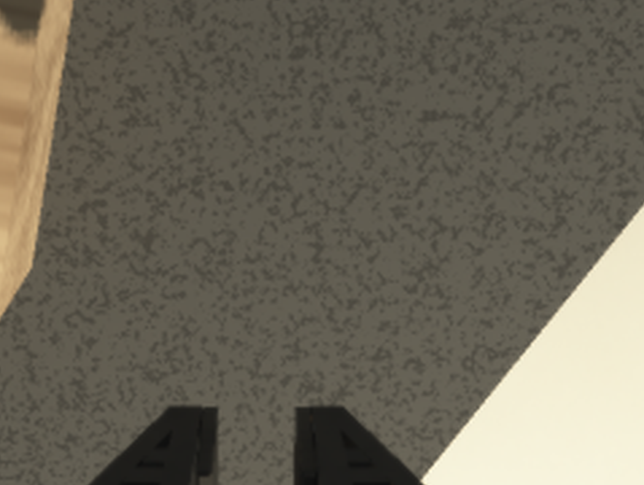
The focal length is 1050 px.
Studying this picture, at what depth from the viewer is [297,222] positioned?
0.20m

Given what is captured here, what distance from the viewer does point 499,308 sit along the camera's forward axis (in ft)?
0.67

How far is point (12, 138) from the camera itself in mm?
153

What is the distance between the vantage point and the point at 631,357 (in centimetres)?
20.8
